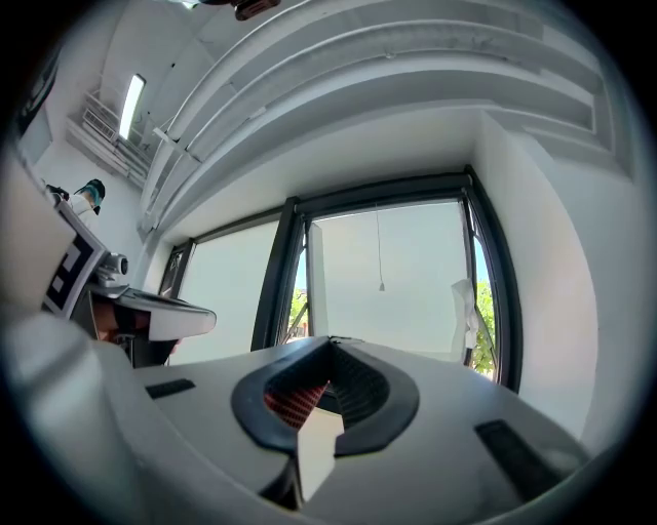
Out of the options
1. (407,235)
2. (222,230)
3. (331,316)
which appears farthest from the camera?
(222,230)

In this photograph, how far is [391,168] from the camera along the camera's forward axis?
0.60 metres

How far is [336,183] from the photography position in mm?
719

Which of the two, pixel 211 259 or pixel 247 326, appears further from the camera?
pixel 211 259

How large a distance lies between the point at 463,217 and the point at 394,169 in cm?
37.3

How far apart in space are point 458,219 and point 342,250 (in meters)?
0.58

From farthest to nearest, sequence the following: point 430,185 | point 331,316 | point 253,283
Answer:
1. point 253,283
2. point 331,316
3. point 430,185

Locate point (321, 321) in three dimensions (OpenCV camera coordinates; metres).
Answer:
(-0.039, 0.344, 0.817)

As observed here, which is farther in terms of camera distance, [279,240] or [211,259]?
[211,259]

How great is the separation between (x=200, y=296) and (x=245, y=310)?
2.707ft

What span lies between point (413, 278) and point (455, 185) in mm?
437

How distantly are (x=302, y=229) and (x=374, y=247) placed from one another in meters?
0.38

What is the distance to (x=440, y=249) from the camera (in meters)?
0.60

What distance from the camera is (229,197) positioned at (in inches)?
33.41

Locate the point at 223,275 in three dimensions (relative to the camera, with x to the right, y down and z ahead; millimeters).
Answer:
(-885, 135, 1149)

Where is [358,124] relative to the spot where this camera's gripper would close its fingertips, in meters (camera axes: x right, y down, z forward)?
(0.112, -0.528, 0.332)

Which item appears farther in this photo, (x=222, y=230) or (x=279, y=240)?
(x=222, y=230)

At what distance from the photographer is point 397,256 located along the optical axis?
0.68 m

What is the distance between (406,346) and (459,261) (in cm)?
45.4

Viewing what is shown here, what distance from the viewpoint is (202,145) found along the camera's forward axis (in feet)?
2.10

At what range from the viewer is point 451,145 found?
0.42m

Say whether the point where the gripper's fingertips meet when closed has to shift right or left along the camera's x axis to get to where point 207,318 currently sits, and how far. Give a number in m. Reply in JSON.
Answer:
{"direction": "left", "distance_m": 0.118}

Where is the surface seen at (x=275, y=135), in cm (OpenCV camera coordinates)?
(-23.3, -54.3, 55.3)

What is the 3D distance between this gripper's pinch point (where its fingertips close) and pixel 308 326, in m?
0.79

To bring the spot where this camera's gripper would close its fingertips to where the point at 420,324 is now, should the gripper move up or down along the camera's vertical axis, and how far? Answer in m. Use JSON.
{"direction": "down", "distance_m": 0.244}

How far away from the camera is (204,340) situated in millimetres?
1147

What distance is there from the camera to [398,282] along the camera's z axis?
0.67 meters
